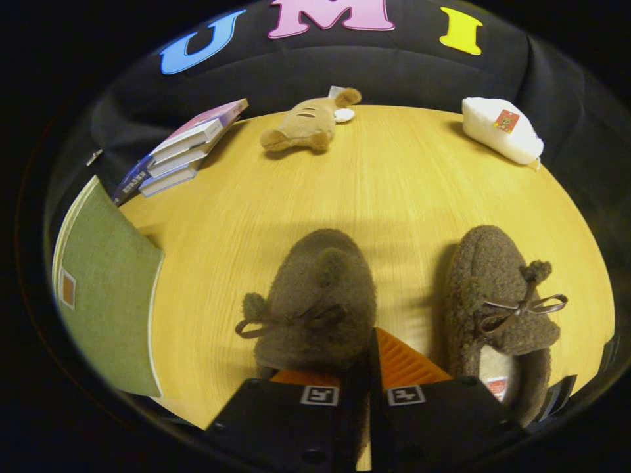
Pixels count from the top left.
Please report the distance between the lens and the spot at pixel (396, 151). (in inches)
about 12.1in

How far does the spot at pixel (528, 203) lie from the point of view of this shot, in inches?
about 7.8in

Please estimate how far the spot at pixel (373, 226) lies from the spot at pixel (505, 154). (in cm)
about 33.1cm

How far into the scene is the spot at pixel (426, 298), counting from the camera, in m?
about 0.164m

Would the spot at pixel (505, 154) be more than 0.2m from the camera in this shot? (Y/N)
Y

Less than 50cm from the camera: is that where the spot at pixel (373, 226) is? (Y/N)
Y

